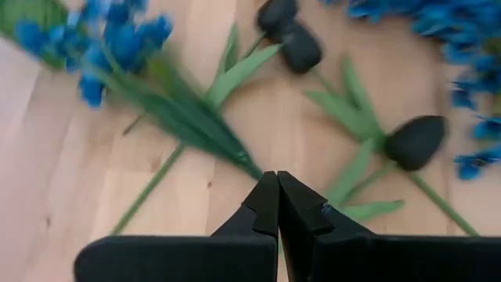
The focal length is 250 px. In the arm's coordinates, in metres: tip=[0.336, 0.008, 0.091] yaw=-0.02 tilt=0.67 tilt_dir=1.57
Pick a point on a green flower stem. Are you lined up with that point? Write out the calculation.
Green flower stem: at (390, 164)
Spot straight below the gripper: (267, 207)
Offset right in the picture ≈ 0.102 m
Offset up in the picture ≈ 0.033 m
Picture right, in the arm's axes = (cos(yaw), sin(yaw)) = (cos(-0.02), sin(-0.02)) = (1.000, -0.020)
Picture up, in the arm's axes = (-sin(yaw), cos(yaw)) = (0.020, 1.000)
Move = offset right × picture right + offset up × picture up = 0.102 × (1.000, -0.020) + 0.033 × (0.020, 1.000) = (0.103, 0.031) m
Target = tip + move = (0.336, 0.008) + (0.103, 0.031) = (0.439, 0.039) m
Length of the move = √(0.103² + 0.031²) = 0.108 m
Lined up (within 0.02 m)? 0.108 ≥ 0.02, so no
